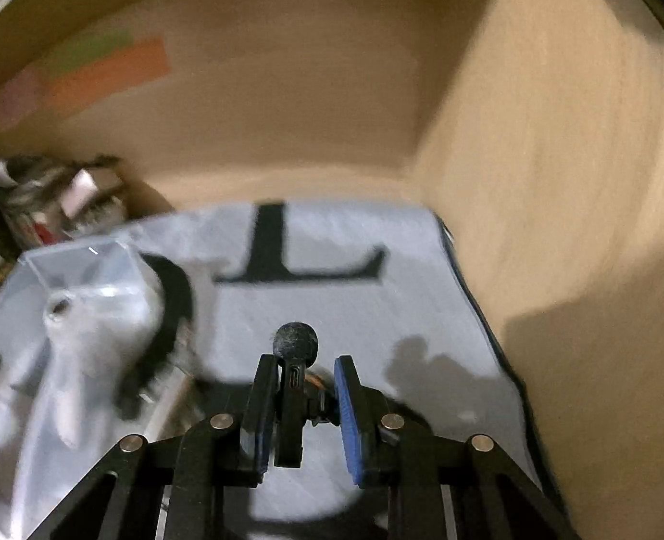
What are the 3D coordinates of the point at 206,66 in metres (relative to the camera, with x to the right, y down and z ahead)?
(-0.146, -0.258, 0.280)

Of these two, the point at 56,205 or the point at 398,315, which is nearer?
the point at 398,315

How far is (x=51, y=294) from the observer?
0.226m

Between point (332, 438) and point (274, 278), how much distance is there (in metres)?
0.158

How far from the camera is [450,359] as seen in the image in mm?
207

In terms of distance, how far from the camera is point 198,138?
34.2cm

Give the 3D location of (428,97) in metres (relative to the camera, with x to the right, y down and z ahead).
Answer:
(0.120, -0.208, 0.301)

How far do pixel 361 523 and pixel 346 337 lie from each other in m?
0.138

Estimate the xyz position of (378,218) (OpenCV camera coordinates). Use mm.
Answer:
(53, -58, 327)

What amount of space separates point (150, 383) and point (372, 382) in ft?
0.554

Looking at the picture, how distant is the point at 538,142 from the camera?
0.147 meters

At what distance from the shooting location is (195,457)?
0.054m

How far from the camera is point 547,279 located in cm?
15.5

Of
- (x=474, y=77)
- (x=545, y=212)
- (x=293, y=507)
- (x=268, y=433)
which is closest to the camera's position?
(x=268, y=433)

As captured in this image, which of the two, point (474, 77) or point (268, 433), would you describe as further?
point (474, 77)

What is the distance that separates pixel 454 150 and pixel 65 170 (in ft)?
1.665

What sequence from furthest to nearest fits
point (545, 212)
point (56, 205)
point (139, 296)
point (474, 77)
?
1. point (56, 205)
2. point (139, 296)
3. point (474, 77)
4. point (545, 212)

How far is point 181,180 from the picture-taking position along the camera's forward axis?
376 mm

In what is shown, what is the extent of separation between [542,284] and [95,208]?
0.488m

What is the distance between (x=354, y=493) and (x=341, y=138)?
0.379 meters

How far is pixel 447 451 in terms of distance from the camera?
0.221 feet

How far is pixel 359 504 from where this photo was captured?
0.131m

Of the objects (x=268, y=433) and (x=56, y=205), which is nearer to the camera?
(x=268, y=433)
